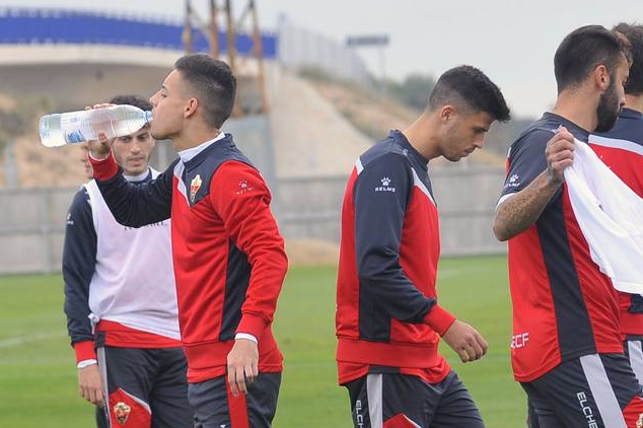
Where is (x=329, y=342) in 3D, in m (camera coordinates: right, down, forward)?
(0.11, 1.84, 53.01)

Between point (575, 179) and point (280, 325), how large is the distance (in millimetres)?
46755

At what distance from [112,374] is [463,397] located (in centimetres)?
548

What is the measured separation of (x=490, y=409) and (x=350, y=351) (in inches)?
817

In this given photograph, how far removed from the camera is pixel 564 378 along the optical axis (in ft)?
43.7

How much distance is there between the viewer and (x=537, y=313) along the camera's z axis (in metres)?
13.5

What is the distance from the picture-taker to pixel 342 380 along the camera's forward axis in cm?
1472

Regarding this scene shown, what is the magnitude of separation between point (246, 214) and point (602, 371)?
1580 millimetres

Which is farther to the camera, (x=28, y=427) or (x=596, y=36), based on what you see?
(x=28, y=427)

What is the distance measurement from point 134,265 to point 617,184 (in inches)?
287

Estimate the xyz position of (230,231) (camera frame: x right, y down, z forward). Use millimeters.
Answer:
(-345, 67, 14039)

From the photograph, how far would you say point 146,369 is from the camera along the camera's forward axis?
2014 cm

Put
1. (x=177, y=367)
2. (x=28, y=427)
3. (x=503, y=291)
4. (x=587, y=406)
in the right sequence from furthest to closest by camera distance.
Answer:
(x=503, y=291) → (x=28, y=427) → (x=177, y=367) → (x=587, y=406)

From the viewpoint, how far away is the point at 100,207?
66.7 feet

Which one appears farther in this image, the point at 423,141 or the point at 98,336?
the point at 98,336

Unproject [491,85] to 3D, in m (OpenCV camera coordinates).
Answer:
(0.66, -0.50, 14.38)

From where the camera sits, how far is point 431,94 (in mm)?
15062

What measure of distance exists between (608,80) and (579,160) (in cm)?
41

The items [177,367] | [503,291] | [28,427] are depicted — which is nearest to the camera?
[177,367]

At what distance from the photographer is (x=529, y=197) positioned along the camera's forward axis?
1308 cm

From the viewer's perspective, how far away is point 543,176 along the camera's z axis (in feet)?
42.7

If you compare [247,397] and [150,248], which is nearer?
[247,397]

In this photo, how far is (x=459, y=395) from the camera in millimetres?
14883
